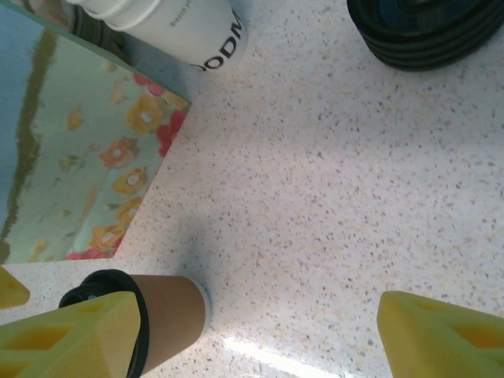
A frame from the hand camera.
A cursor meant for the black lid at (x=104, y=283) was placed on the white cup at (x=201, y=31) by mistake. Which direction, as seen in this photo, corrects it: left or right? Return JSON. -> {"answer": "left"}
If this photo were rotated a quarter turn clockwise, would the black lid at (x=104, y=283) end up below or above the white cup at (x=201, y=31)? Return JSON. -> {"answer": "above"}
